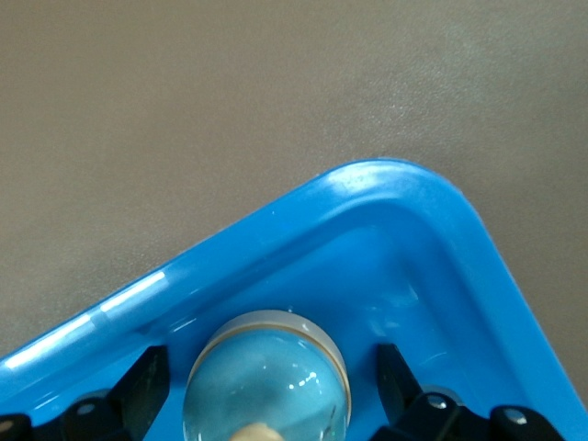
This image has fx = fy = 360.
Fingertips: closer than 2 cm to the pale blue domed bell? Yes or no?
No.

